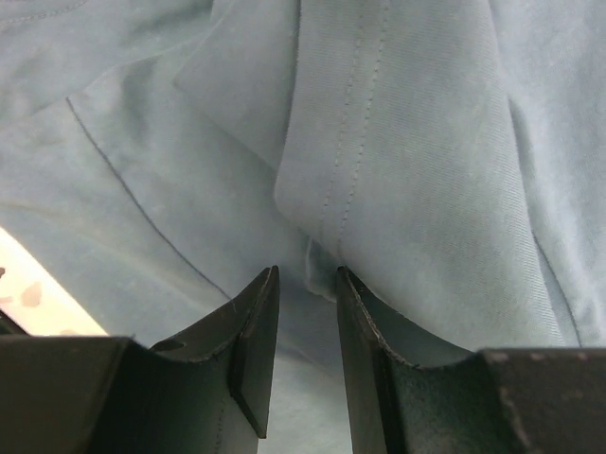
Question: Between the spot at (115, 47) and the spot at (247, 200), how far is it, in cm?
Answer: 8.0 centimetres.

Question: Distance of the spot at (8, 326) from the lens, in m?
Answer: 0.185 metres.

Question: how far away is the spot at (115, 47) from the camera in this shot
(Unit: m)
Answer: 0.147 metres.

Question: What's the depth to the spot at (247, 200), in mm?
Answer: 154 millimetres.

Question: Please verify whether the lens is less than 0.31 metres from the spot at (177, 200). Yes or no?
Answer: Yes.

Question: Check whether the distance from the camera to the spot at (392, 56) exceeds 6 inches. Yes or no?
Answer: No.

